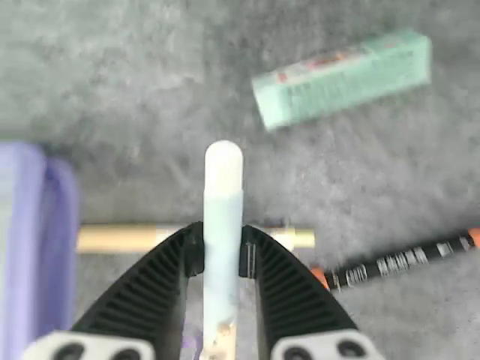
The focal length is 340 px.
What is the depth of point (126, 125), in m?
0.145
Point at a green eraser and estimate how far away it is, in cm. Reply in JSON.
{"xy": [342, 78], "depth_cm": 12.1}
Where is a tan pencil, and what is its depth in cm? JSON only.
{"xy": [127, 238], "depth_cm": 16.6}
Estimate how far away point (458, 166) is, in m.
0.158
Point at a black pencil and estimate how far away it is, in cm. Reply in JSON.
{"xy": [391, 264], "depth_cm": 17.8}
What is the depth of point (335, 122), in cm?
14.6
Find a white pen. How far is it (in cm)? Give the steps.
Location: (223, 209)
Edge pixels: (205, 249), (239, 250)
Size in pixels = sqrt((239 - 205)^2 + (250 - 249)^2) = 34 px
Actual size: about 1.2 cm
Distance = focal length * actual size / size in pixels = 340 * 1.2 / 34 = 12.0 cm
